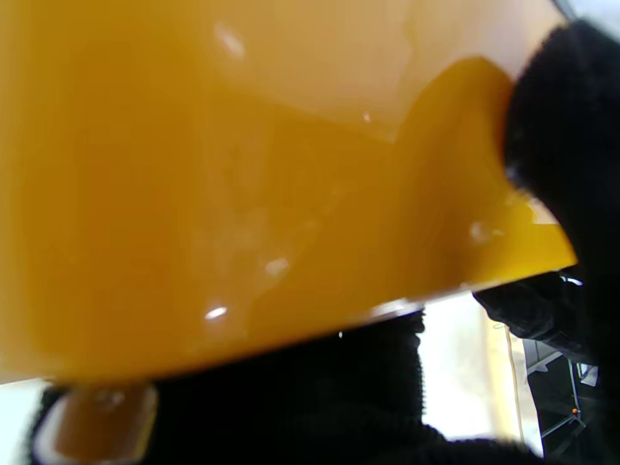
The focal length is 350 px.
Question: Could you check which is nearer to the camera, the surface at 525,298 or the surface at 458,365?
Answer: The surface at 525,298

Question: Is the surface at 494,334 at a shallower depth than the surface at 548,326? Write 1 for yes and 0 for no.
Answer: 0

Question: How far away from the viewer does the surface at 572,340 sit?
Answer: 0.165 m

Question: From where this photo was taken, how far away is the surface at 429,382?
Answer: 0.803 m

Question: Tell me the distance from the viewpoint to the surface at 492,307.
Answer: 0.166 m

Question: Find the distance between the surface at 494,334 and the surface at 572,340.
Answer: 0.899 m

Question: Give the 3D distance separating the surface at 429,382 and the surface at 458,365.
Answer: 0.114 m

